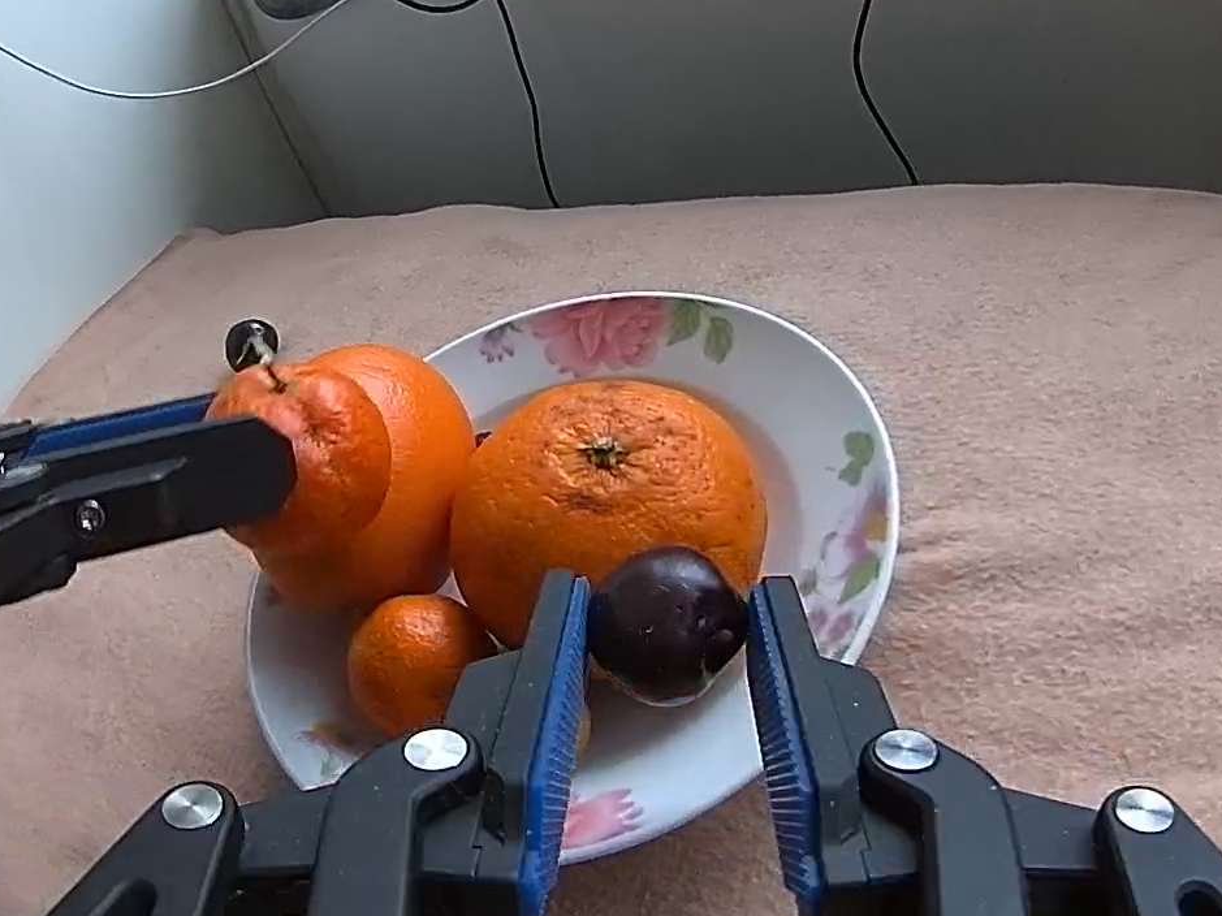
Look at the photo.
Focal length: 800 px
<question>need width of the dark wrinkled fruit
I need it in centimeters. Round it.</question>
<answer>2</answer>
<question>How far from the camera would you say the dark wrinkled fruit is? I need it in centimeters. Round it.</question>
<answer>11</answer>
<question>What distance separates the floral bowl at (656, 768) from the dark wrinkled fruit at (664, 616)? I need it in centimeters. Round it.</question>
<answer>6</answer>
